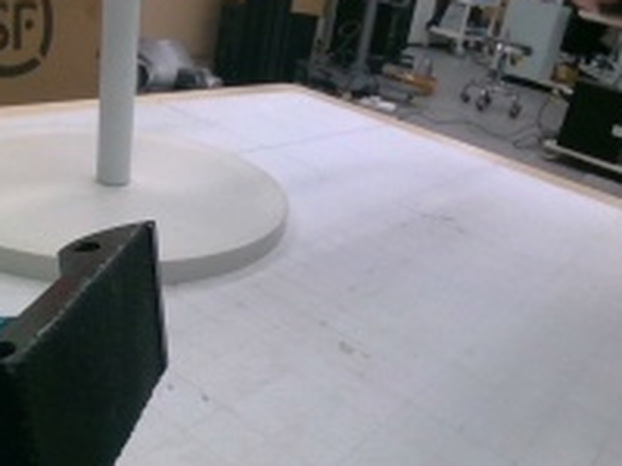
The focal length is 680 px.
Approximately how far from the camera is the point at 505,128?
3.510 meters

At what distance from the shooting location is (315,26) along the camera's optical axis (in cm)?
353.0

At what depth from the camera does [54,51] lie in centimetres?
196.1

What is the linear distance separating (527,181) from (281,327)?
37.3 centimetres

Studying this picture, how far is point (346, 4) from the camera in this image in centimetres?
374.3

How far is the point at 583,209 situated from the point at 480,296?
0.769 ft

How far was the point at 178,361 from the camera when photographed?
278mm

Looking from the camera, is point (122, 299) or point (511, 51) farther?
point (511, 51)

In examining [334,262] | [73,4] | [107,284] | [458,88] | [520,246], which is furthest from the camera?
[458,88]

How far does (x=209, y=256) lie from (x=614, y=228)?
35.0cm

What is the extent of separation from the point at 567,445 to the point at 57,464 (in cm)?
24.4

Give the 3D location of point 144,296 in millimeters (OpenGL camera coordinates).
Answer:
(-24, -9, -98)

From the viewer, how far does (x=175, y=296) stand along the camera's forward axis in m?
0.321

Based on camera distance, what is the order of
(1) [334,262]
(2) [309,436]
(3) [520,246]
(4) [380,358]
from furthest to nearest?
(3) [520,246]
(1) [334,262]
(4) [380,358]
(2) [309,436]

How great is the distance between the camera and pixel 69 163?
42.0cm

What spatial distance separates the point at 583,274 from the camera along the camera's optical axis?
43.0 cm

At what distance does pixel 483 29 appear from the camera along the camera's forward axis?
463.9 centimetres

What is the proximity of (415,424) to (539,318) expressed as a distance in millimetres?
134

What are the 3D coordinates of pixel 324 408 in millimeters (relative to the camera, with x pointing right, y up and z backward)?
(6, -69, -265)

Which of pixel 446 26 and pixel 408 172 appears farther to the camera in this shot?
pixel 446 26

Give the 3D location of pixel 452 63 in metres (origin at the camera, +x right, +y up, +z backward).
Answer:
(0.976, 1.163, -4.577)

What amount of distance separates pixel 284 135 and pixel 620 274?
300 mm
